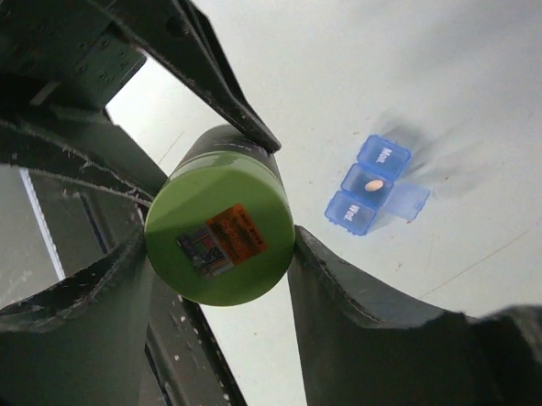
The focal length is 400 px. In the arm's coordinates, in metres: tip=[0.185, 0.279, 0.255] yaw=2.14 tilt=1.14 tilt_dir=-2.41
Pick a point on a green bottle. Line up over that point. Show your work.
Green bottle: pixel (218, 224)
Going straight down, the gripper lands at: (222, 232)
Error right in the image ~ 0.008 m
Error up in the image ~ 0.000 m
Image right, in the arm's axes = (cos(yaw), sin(yaw)) = (cos(2.14), sin(2.14)) = (-0.539, 0.842)
Image up, in the arm's axes = (-sin(yaw), cos(yaw)) = (-0.842, -0.539)
Move = error right * image right + error up * image up = 0.008 * (-0.539, 0.842) + 0.000 * (-0.842, -0.539) = (-0.004, 0.007) m
New position = tip + move = (0.185, 0.279) + (-0.004, 0.007) = (0.181, 0.286) m
Distance to move = sqrt((-0.004)**2 + 0.007**2) = 0.008 m
Already lined up (within 0.02 m)? 0.008 < 0.02, so yes
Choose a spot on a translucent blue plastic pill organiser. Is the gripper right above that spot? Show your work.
Translucent blue plastic pill organiser: pixel (370, 197)
Going straight down, the gripper lands at: (222, 232)
Error right in the image ~ 0.058 m
Error up in the image ~ 0.051 m
Image right, in the arm's axes = (cos(yaw), sin(yaw)) = (cos(2.14), sin(2.14)) = (-0.539, 0.842)
Image up, in the arm's axes = (-sin(yaw), cos(yaw)) = (-0.842, -0.539)
Move = error right * image right + error up * image up = 0.058 * (-0.539, 0.842) + 0.051 * (-0.842, -0.539) = (-0.074, 0.021) m
New position = tip + move = (0.185, 0.279) + (-0.074, 0.021) = (0.111, 0.300) m
Distance to move = sqrt((-0.074)**2 + 0.021**2) = 0.077 m
Lined up (within 0.02 m)? 0.077 >= 0.02, so no
